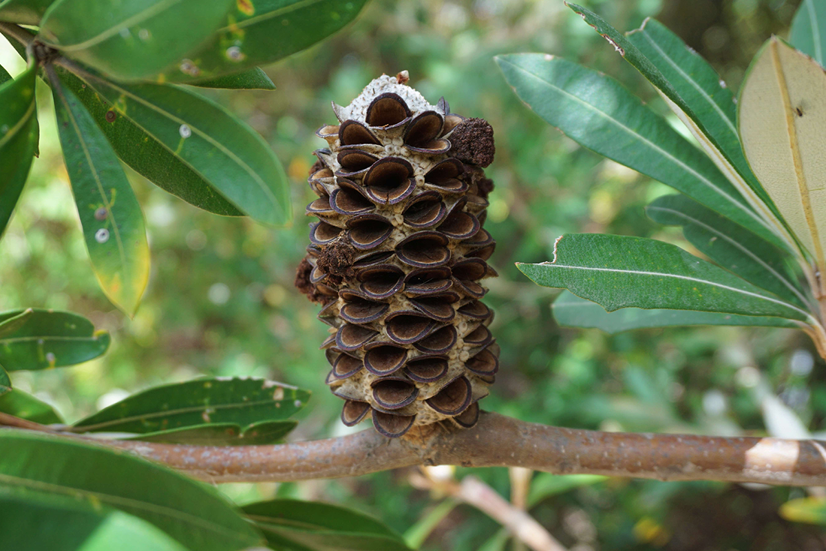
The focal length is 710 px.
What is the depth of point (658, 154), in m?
0.266
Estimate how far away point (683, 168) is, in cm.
26.5
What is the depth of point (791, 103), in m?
0.195
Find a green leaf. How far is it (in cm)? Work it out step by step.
Position in the image: (650, 278)
Edges: (519, 264), (809, 315)
Span in pixels = √((809 − 519)² + (315 − 264)²) = 294 px
True span ≈ 8.9 cm
Depth = focal length × true span / span in pixels = 710 × 8.9 / 294 = 21.5 cm
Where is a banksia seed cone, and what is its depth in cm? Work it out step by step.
Position in the image: (402, 257)
Edges: (392, 77), (409, 426)
Span in pixels = √((409 − 392)² + (426 − 77)²) = 349 px
True span ≈ 11.7 cm
Depth = focal length × true span / span in pixels = 710 × 11.7 / 349 = 23.8 cm
